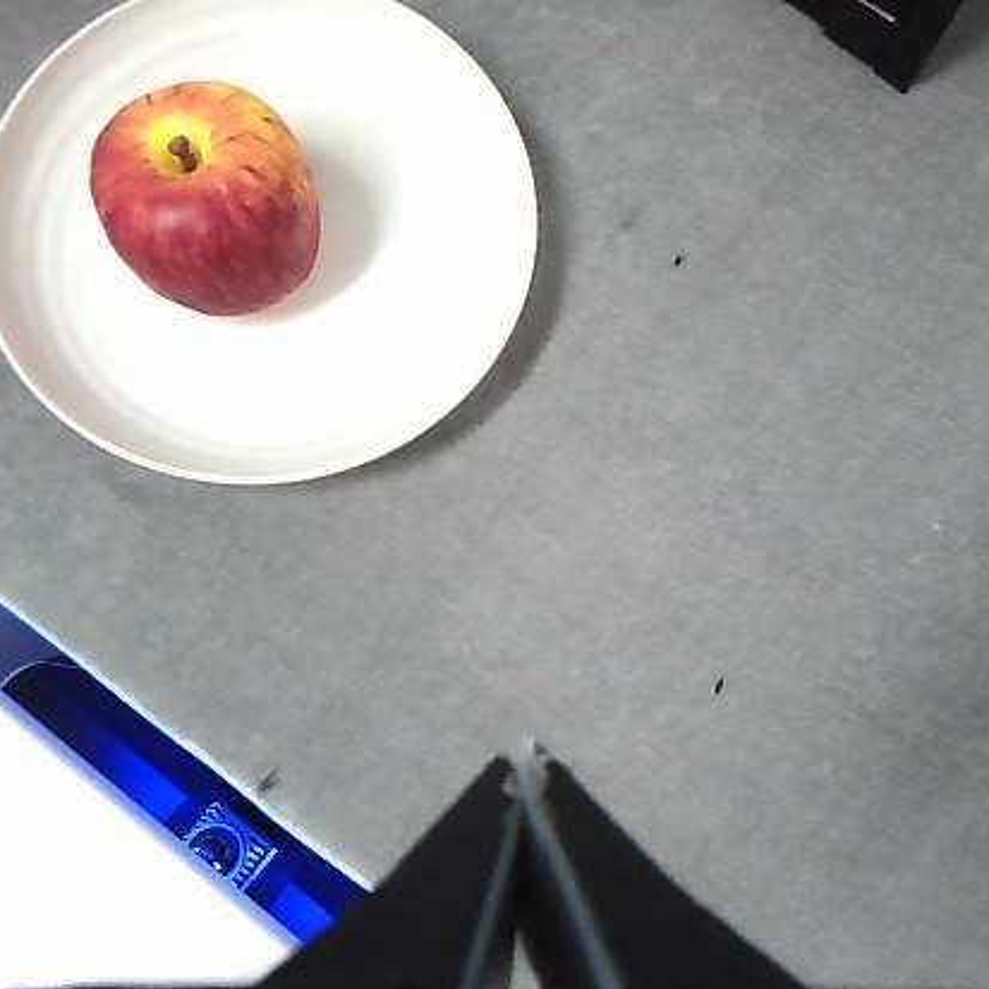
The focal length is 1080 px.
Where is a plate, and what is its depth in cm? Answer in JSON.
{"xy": [401, 267], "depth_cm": 40.8}
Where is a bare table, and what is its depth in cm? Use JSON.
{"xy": [901, 551], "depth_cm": 39.8}
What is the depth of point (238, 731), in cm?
37.7
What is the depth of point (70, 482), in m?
0.391
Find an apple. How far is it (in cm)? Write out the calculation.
Pixel: (209, 197)
Edges: (113, 247), (302, 153)
Span in the image = sqrt((302 - 113)**2 + (247 - 153)**2) = 211 px
Physical span ~ 6.9 cm
Depth = focal length * physical span / span in the image = 1080 * 6.9 / 211 = 35.3 cm
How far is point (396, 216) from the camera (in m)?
0.412
